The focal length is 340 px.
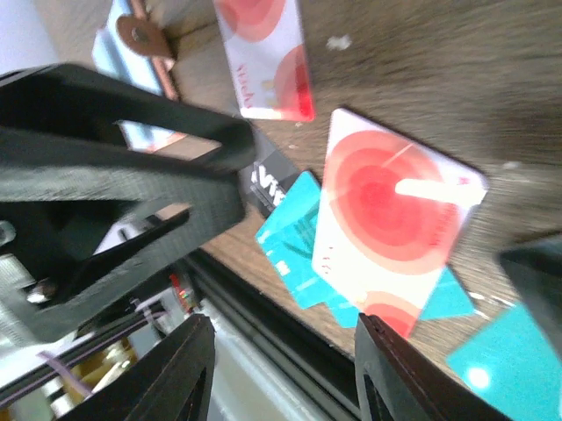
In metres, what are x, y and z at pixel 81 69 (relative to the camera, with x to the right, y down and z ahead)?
(-0.069, -0.049, 0.119)

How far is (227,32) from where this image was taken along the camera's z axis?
15.3 cm

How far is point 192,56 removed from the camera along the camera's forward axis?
18.9 cm

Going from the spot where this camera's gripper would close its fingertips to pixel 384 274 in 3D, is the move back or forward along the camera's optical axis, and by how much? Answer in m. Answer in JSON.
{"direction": "forward", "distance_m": 0.042}

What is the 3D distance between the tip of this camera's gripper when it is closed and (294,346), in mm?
172

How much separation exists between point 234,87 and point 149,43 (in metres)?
0.068

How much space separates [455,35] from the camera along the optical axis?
8.1cm

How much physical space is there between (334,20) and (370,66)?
0.019m

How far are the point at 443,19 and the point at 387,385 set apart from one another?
85 millimetres

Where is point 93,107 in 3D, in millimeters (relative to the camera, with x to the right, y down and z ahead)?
(-65, -36, 119)

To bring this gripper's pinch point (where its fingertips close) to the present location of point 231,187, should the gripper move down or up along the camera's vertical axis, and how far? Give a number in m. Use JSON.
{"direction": "up", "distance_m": 0.041}

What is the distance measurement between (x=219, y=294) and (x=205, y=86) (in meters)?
0.234

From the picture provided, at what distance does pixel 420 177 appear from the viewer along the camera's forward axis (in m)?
0.105

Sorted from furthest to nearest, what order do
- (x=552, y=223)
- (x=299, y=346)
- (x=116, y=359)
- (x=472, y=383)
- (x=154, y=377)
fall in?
(x=116, y=359), (x=299, y=346), (x=472, y=383), (x=552, y=223), (x=154, y=377)

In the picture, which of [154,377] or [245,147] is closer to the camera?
[154,377]

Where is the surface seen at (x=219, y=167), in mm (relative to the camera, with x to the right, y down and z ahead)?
(-16, -12, 94)

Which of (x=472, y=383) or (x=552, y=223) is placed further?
(x=472, y=383)

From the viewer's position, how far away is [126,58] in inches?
10.22

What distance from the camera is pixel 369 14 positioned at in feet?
0.314

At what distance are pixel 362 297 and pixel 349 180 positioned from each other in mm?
58

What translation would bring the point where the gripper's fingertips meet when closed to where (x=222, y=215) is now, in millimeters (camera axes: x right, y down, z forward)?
(-18, -33, 3)

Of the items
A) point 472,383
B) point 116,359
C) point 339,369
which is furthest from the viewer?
point 116,359

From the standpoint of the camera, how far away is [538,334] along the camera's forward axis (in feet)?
0.312

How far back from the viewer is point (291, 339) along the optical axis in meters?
0.258

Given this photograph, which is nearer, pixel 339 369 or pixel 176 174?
pixel 176 174

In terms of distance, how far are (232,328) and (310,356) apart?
0.159 meters

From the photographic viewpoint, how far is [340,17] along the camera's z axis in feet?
0.340
